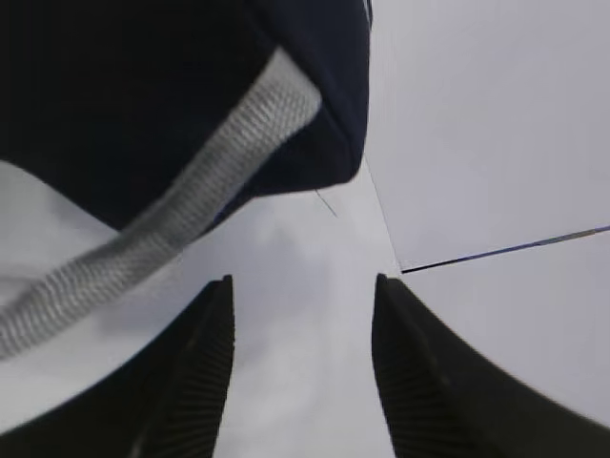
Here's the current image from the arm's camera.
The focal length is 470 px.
how far do the fingers have to go forward to get to the handle
No need to be exact.
=> 0.02 metres
lateral delta fingertips to the handle
No need to be exact.
=> left: 0.04 metres
